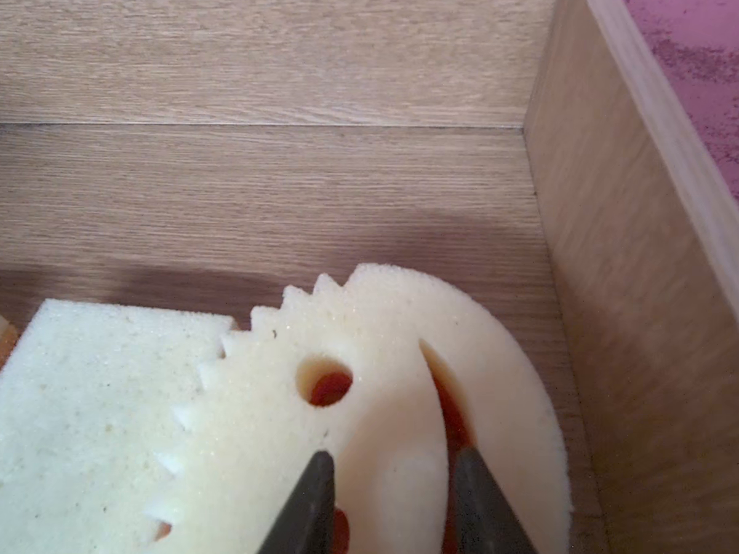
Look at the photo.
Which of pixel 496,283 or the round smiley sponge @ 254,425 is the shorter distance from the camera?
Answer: Should be the round smiley sponge @ 254,425.
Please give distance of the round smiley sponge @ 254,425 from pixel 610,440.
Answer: It's about 100mm.
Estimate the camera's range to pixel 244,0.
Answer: Pixel 244,0 sits about 175mm away.
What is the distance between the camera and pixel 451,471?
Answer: 100mm.
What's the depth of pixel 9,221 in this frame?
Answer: It's about 205mm away.
